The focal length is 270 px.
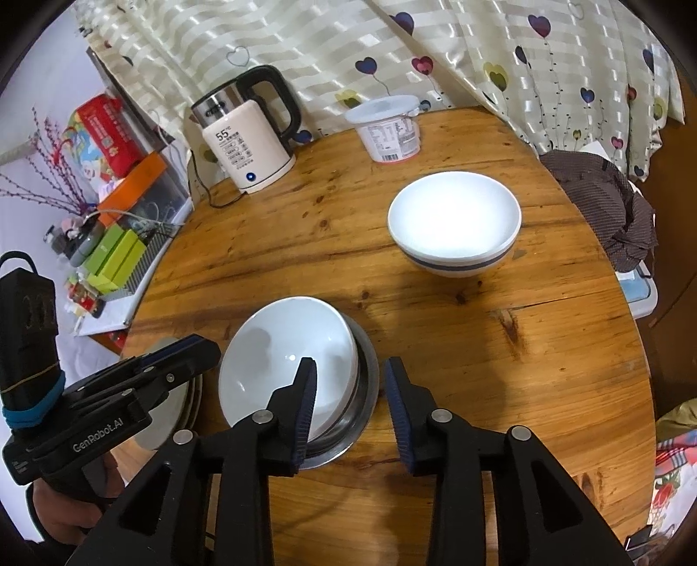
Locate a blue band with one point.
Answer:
(34, 402)

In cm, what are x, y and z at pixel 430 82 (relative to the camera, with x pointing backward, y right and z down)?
(-44.3, 18.7, -48.1)

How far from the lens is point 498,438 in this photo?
6.8cm

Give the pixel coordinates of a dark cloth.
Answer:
(605,209)

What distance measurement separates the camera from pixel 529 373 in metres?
0.161

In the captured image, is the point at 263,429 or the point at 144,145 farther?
the point at 144,145

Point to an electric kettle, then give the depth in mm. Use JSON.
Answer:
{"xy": [248, 139], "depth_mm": 419}

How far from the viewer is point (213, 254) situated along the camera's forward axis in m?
0.423

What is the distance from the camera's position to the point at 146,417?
3.60 inches

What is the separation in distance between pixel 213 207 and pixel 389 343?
1.815 ft

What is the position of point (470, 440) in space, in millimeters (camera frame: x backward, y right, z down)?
(-65, 36, 43)

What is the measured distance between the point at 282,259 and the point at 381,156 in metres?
0.221

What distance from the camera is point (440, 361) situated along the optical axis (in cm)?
19.5

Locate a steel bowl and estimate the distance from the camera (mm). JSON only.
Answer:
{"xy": [366, 392], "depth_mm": 161}

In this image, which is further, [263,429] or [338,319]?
[338,319]

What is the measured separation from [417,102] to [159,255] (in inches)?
27.31

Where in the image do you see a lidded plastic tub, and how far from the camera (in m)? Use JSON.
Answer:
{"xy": [389, 130], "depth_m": 0.326}

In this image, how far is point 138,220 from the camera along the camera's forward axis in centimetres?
57.7

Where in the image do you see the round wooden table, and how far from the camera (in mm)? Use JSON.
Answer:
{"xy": [522, 348], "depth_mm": 173}

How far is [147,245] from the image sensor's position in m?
0.549

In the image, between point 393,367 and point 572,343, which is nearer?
point 393,367

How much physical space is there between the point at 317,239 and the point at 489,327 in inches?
8.98

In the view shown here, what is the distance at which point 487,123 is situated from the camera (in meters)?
0.379
